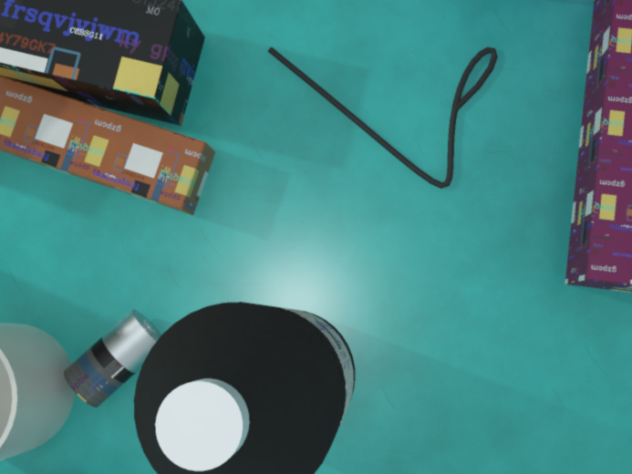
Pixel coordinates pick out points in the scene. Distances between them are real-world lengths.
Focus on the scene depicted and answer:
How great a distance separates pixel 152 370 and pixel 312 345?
0.067 m

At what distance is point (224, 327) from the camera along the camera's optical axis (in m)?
0.378

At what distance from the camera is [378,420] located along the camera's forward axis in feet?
2.031

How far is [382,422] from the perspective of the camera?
0.619 metres

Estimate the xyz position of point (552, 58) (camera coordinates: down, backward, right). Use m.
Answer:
(-0.122, -0.633, 0.162)

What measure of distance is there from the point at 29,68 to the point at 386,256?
10.25 inches

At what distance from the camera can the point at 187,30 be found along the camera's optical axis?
0.604 metres

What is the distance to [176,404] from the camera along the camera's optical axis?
318 mm

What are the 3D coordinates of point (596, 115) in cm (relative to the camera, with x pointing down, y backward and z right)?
(-7.6, -57.8, 17.6)

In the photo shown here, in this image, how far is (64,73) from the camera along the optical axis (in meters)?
0.576

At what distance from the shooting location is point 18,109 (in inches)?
24.34

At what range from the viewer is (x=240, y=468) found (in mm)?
351

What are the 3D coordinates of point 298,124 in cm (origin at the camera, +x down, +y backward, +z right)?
(-7.8, -64.1, -1.2)

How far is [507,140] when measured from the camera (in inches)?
24.80
